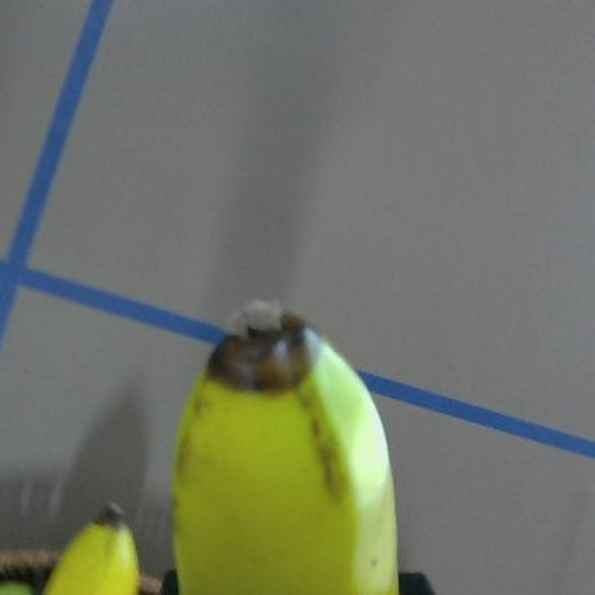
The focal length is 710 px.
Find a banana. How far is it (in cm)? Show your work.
Position in the image: (282, 480)
Edges: (175, 449), (387, 449)
Span in pixels = 387 - 175 = 212 px
True span: about 3.4 cm
Distance = focal length * true span / span in pixels = 710 * 3.4 / 212 = 11.4 cm
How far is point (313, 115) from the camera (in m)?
0.393
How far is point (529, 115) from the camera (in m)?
0.423
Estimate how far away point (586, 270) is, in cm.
43.5
